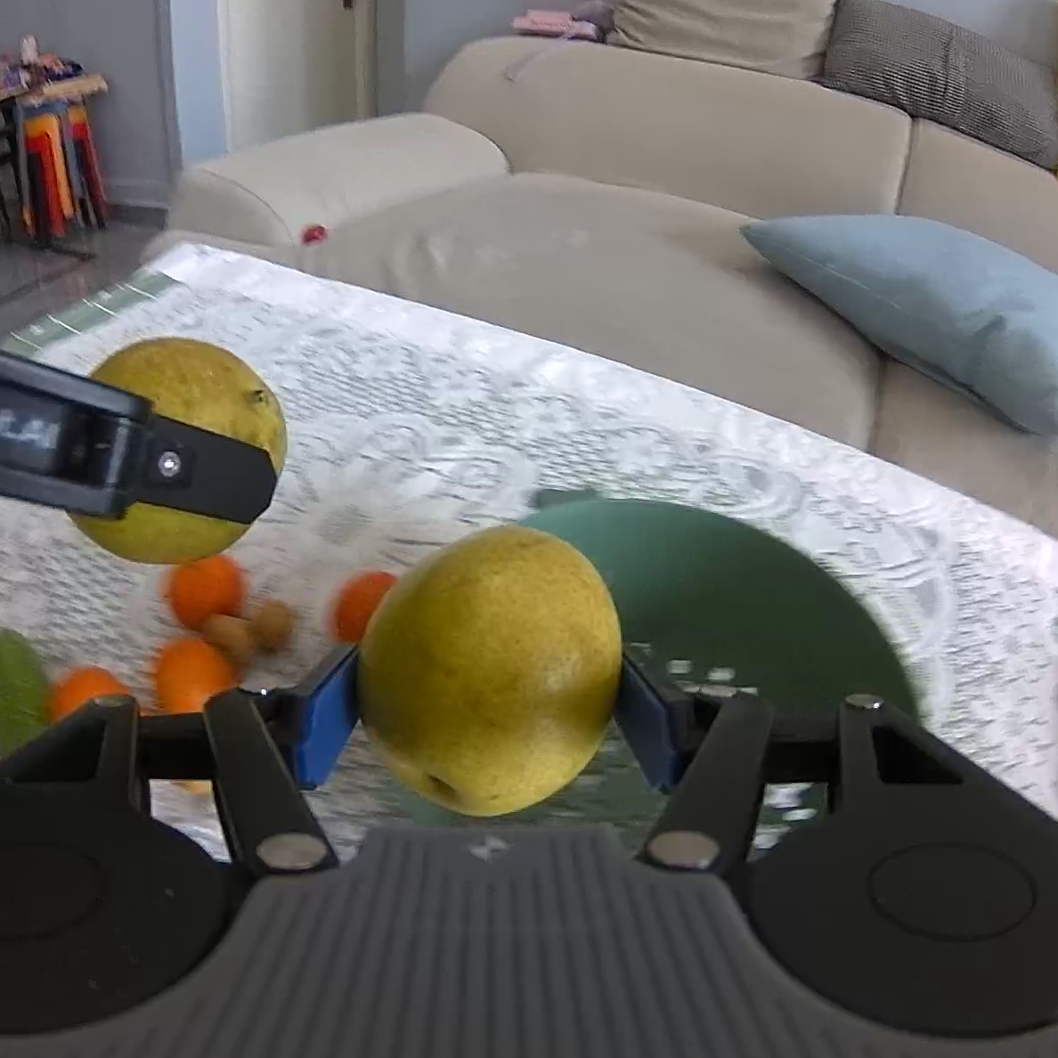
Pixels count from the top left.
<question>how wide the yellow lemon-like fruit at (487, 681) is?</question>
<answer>5.2 cm</answer>
